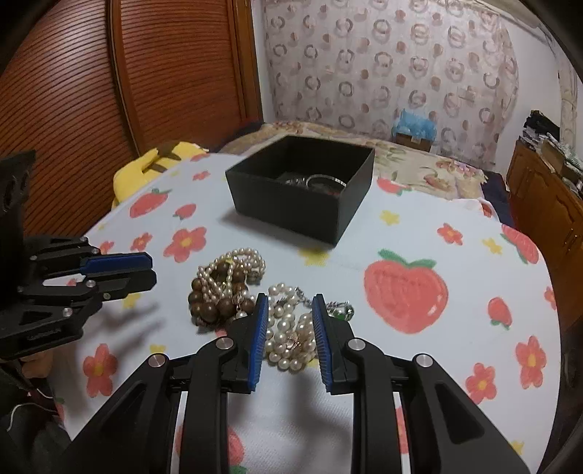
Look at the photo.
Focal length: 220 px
How much greater is the camera distance to the spot at pixel [212, 220] than to the spot at pixel [247, 263]?
0.067 meters.

If I'm looking through this camera, how far away is the spot at pixel [223, 176]?
0.344 meters.

the depth at the spot at pixel [274, 280]?
0.191 meters.

checking depth order, the spot at pixel [296, 91] or the spot at pixel [333, 412] nearer the camera?
The spot at pixel [333, 412].

how far is it the spot at pixel [333, 412] to the spot at pixel [223, 176]
0.347 meters.

From the camera, how far is the spot at pixel [407, 74]?
1.252 meters.

Could you work out the distance between the spot at pixel [274, 280] and the spot at pixel [247, 263]?
0.027 meters.

